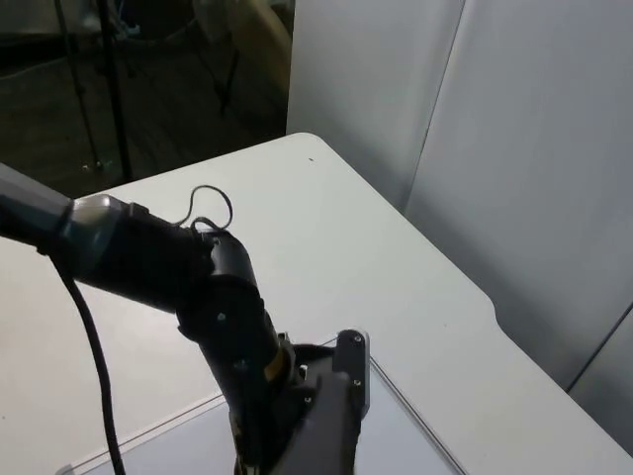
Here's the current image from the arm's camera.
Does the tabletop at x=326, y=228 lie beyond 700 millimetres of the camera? yes
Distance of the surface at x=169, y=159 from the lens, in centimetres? 230.9 centimetres.
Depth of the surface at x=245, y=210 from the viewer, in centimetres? About 97.1 centimetres from the camera.
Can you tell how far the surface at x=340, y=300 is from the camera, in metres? I'd estimate 0.865 metres.
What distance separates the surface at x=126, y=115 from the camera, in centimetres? Somewhere near 247.0 centimetres.
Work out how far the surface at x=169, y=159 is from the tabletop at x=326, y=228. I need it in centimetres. That's roughly 149.4 centimetres.
